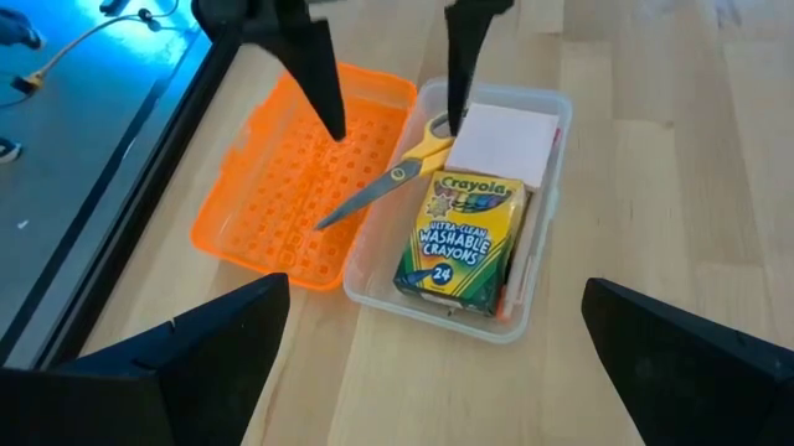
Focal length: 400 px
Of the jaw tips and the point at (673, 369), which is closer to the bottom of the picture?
The point at (673, 369).
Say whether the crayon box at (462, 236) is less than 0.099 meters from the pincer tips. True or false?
False.
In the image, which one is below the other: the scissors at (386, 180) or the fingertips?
The fingertips.
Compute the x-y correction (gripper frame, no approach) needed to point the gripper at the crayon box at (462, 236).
Right by 0.033 meters and down by 0.049 meters.
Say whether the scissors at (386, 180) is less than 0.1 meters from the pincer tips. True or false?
False.
